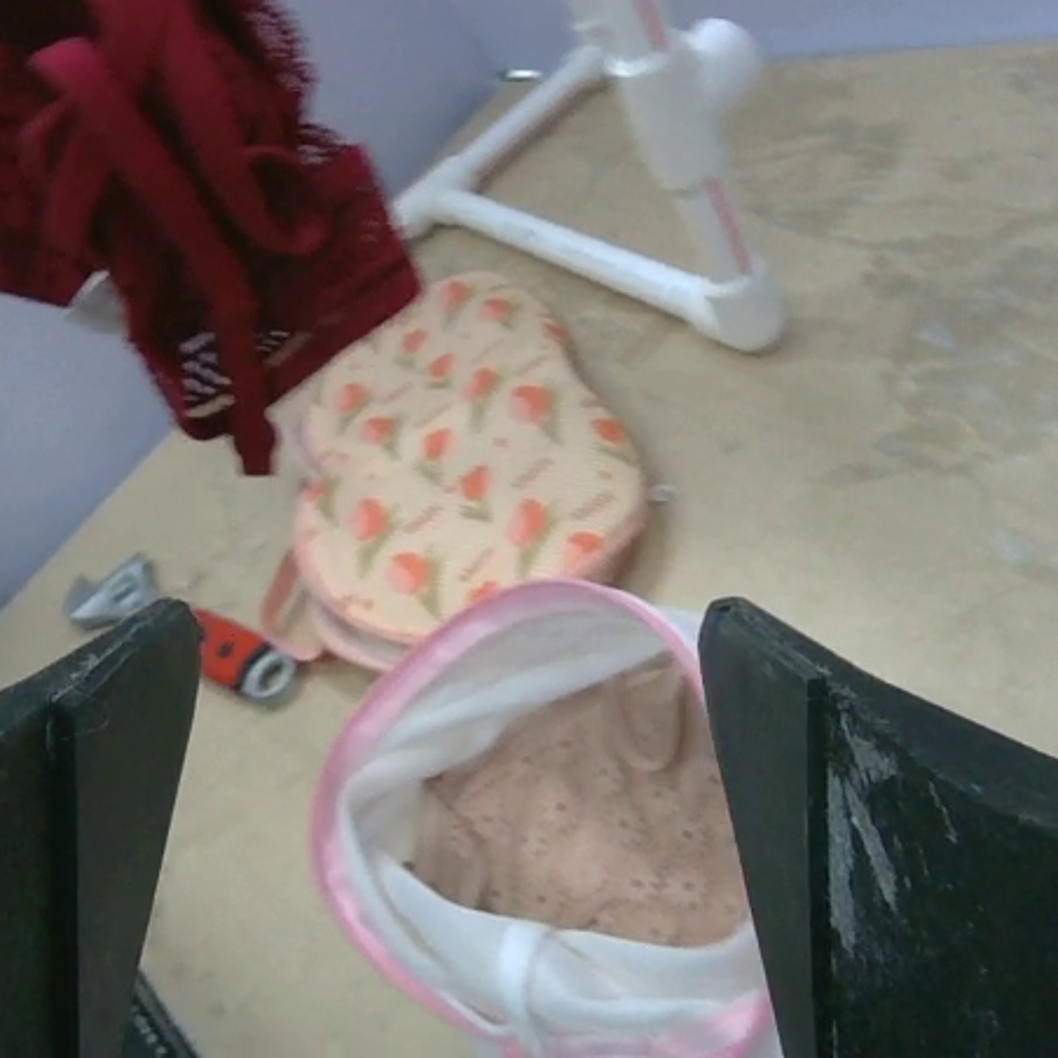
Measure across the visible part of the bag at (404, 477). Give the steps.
Real size ≈ 17.7 cm
Edge pixels: (296, 520), (600, 400)
Size in pixels = √((600 − 296)² + (520 − 400)²) = 327 px
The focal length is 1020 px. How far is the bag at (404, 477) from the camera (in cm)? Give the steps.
Distance from the camera = focal length × real size / size in pixels = 1020 × 17.7 / 327 = 55.2 cm
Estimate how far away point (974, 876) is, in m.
0.072
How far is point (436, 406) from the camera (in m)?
0.590
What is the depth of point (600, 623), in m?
0.345
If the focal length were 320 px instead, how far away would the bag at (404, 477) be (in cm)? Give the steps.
Distance from the camera = focal length × real size / size in pixels = 320 × 17.7 / 327 = 17.3 cm
